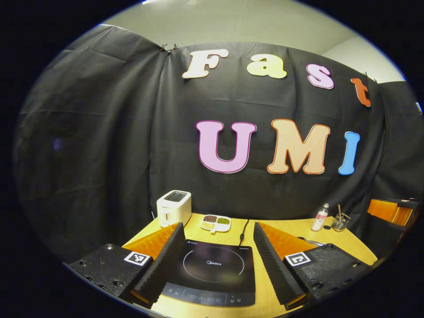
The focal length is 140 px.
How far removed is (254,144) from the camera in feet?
2.24

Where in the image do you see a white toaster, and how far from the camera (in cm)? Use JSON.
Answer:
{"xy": [174, 206], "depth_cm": 55.5}

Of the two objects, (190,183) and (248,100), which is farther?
(190,183)

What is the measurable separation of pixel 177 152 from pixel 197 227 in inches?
18.31

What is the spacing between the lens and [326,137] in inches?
22.90

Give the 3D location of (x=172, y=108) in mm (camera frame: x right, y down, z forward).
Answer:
(-240, -341, 776)

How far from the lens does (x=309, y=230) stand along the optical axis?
1.773 feet

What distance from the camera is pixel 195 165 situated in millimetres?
773

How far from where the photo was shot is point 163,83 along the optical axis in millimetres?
774

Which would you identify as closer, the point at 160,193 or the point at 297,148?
the point at 297,148

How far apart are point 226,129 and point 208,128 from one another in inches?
3.82

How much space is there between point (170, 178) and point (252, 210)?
511mm

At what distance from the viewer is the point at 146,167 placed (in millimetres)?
783

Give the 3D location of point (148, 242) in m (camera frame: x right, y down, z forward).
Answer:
(-0.057, 0.081, 0.093)

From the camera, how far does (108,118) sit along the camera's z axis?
535 mm

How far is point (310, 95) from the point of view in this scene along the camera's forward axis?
0.58 m

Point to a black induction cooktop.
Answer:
(210, 269)

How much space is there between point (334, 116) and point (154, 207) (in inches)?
50.52
